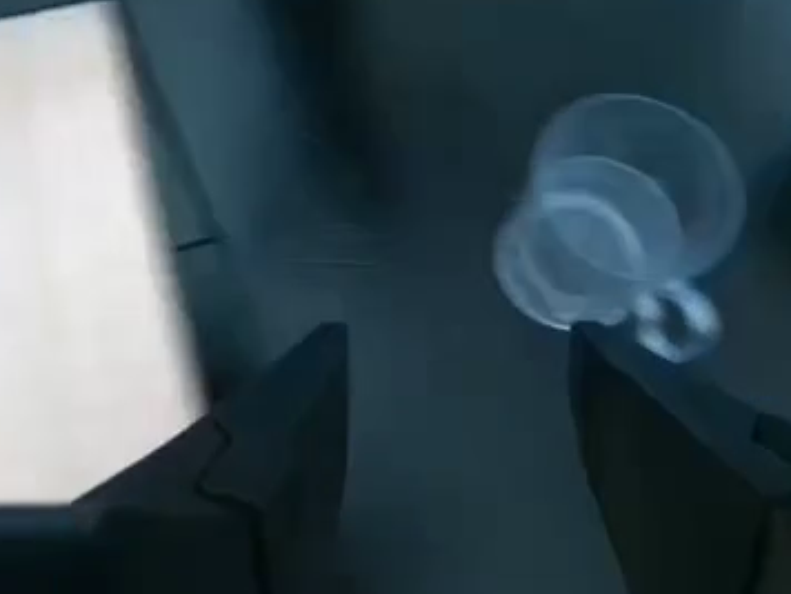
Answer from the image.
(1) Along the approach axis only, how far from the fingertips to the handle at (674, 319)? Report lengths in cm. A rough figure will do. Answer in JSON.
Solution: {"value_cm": 20}
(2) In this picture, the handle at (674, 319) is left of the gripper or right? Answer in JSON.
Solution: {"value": "right"}
